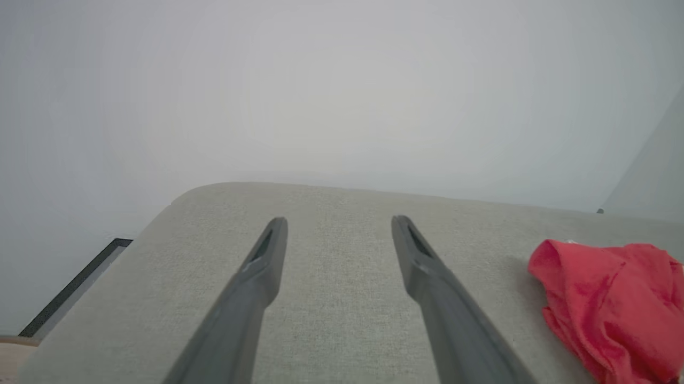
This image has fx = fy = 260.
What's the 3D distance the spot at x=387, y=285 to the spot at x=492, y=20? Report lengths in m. 0.513 m
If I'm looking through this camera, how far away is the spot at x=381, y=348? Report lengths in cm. The camera is 22.9 cm from the spot at x=381, y=348.
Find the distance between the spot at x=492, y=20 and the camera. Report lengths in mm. Maybe 477 mm.
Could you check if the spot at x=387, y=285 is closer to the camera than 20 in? yes
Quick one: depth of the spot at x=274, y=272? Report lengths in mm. Looks like 84 mm.
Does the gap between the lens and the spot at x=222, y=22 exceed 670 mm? no
